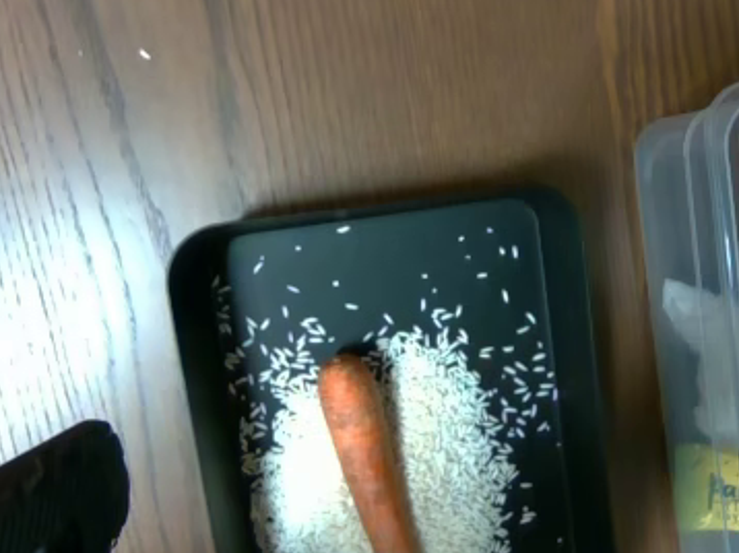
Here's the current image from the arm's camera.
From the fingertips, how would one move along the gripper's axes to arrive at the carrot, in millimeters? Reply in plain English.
Approximately 30 mm to the left, 192 mm down and 161 mm forward.
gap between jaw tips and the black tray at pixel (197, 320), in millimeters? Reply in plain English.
Around 253 mm, I'd say.
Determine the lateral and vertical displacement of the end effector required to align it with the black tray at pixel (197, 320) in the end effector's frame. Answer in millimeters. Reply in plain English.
To line the gripper up with the black tray at pixel (197, 320) in its own frame, it should move 112 mm to the left and 114 mm down.
